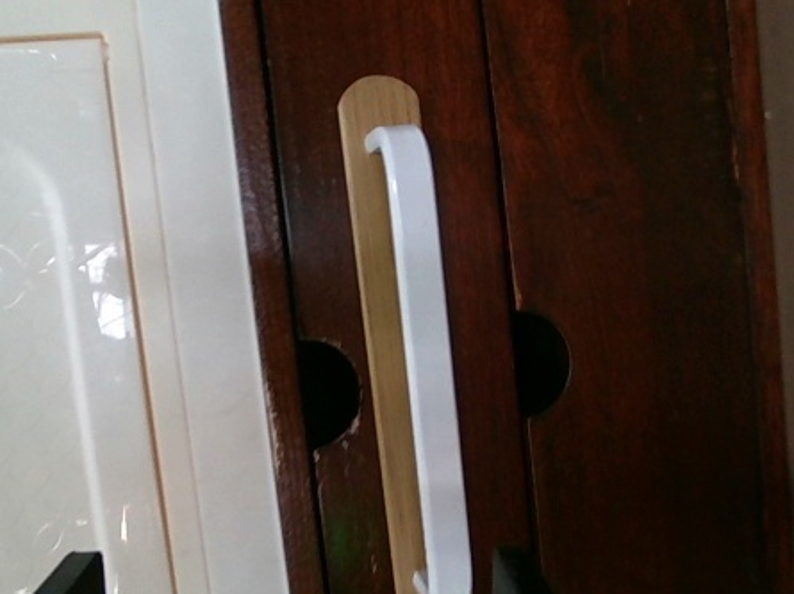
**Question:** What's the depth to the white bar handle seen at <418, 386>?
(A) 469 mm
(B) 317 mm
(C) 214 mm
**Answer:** (C) 214 mm

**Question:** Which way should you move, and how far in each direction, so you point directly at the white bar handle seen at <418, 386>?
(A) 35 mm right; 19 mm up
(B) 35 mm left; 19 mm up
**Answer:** (A) 35 mm right; 19 mm up

